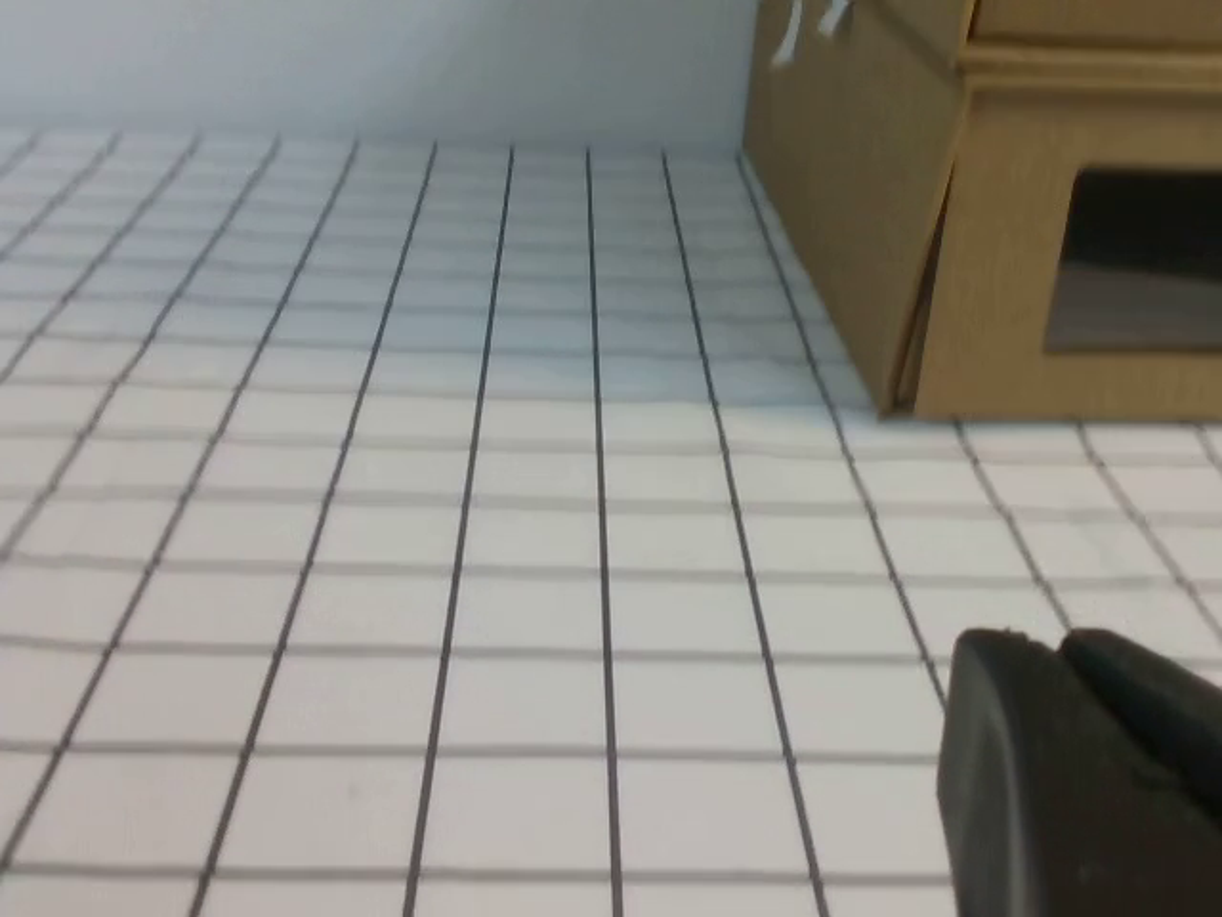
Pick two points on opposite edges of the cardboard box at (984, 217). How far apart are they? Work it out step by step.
Physical size ≈ 14.0 cm
Opposite edges: (984, 46), (984, 417)
Size in the image = 417 - 46 = 371 px
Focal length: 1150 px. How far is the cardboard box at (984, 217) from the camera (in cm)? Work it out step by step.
Distance from the camera = focal length * physical size / size in the image = 1150 * 14.0 / 371 = 43.4 cm
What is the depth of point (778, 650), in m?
0.349
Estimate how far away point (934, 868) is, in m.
0.284
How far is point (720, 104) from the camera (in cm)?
72.4
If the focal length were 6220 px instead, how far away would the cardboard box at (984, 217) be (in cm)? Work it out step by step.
Distance from the camera = focal length * physical size / size in the image = 6220 * 14.0 / 371 = 234.7 cm
